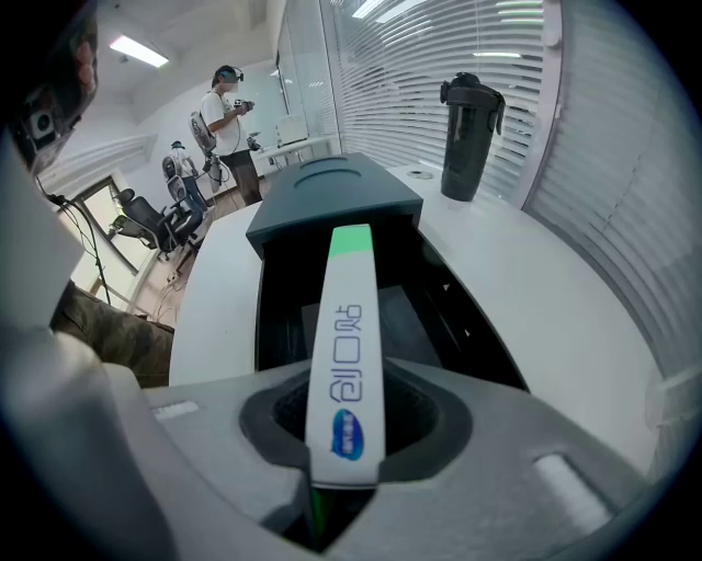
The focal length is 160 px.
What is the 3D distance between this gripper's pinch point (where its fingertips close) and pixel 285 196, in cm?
16.6

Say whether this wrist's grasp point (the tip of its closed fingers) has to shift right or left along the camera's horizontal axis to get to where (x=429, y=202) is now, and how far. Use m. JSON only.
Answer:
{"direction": "right", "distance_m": 0.142}

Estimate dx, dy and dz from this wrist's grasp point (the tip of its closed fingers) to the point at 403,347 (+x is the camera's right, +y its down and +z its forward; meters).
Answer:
(0.048, 0.005, 0.019)

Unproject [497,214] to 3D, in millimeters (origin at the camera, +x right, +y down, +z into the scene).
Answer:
(255, -112, 226)

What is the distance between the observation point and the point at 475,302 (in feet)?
0.27

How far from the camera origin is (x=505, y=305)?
0.13 m

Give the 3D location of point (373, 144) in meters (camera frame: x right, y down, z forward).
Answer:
(0.102, -0.647, 0.671)

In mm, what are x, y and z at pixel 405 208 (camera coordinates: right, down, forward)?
(45, -59, 132)

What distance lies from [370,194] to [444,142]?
1.414ft

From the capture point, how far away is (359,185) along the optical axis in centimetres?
16.0

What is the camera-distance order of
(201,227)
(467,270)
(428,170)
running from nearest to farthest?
(467,270)
(428,170)
(201,227)

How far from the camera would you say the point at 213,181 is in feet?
4.24

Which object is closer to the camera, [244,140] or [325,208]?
[325,208]

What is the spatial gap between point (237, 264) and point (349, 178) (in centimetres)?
19.0

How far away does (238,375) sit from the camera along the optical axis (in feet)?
0.38

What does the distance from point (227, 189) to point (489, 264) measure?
5.21 meters

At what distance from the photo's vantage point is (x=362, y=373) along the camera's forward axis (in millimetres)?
63

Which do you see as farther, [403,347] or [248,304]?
[248,304]

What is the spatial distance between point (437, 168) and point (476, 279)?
0.45m

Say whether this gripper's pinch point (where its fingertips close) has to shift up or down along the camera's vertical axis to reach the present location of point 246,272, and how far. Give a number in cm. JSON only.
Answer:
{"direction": "up", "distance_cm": 6.0}

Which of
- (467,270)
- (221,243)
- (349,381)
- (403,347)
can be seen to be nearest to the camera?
(349,381)

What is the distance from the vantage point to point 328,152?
1.35m

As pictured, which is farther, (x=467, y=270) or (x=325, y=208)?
(x=467, y=270)

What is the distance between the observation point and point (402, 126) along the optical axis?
457 millimetres

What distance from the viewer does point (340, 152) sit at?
1090 millimetres

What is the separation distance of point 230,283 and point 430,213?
305 mm

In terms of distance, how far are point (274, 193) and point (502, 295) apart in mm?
278
